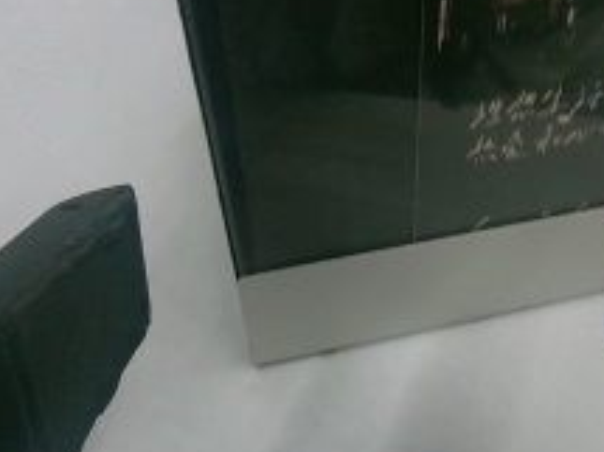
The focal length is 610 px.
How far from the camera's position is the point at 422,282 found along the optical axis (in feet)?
0.450

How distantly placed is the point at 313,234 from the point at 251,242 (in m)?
0.012

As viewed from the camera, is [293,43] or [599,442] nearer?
[293,43]

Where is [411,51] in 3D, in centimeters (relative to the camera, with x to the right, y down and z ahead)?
(1.8, -2.9, 10.0)

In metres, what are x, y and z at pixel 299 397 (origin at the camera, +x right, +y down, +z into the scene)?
(0.000, 0.040, 0.142)

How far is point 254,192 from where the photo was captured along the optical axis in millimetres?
112

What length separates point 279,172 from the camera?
0.110m

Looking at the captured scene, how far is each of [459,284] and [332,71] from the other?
0.064 m

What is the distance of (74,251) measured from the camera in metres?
0.081

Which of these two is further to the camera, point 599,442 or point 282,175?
point 599,442

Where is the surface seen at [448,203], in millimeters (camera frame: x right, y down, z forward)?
(30, -5, 123)

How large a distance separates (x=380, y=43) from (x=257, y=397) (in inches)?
3.35

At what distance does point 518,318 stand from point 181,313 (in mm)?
86

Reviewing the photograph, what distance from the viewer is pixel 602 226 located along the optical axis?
5.11 inches

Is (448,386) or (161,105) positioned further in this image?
(161,105)

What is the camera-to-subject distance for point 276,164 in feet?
0.358

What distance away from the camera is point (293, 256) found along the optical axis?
0.124 meters

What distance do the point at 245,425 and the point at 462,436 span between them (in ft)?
0.161

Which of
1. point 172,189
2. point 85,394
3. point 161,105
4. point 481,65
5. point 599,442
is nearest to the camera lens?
point 85,394

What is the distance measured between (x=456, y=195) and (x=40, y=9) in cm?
18.5

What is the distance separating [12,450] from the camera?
72 millimetres

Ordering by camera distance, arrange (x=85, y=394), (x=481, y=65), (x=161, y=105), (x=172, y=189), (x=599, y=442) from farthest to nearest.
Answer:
1. (x=161, y=105)
2. (x=172, y=189)
3. (x=599, y=442)
4. (x=481, y=65)
5. (x=85, y=394)

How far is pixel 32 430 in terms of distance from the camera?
71mm
